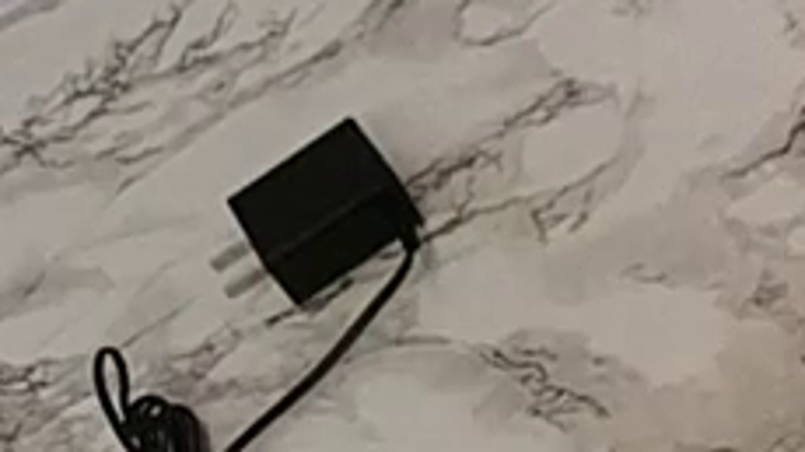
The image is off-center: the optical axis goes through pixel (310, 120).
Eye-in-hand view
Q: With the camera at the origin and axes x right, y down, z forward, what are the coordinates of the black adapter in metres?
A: 0.004, 0.029, 0.362
